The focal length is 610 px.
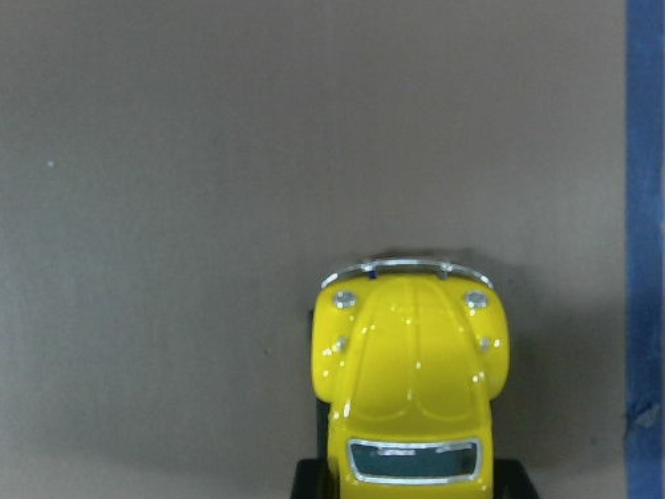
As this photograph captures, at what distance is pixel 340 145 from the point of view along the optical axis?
158mm

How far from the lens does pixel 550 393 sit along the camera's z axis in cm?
16.4

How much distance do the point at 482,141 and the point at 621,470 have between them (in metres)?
0.100

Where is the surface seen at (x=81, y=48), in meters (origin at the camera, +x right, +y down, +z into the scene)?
(-0.062, -0.050, 0.157)

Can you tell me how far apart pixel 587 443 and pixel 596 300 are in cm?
4.1

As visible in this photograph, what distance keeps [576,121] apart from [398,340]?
0.074 metres

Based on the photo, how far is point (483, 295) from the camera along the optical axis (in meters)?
0.149

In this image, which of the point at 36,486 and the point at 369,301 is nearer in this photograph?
the point at 369,301

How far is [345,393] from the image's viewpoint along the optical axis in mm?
141

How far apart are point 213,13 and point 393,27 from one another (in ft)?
0.147

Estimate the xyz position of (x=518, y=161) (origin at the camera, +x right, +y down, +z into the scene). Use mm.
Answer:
(48, -23, 158)

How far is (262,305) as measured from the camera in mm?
163

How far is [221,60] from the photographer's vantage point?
0.156 metres

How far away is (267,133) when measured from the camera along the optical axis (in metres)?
0.158

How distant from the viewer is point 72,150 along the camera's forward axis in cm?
15.9

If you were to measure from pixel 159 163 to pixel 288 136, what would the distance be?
1.32 inches

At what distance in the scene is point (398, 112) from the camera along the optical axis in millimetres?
157

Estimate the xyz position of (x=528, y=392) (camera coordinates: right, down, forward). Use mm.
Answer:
(54, 39, 164)

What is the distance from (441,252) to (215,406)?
0.240 ft
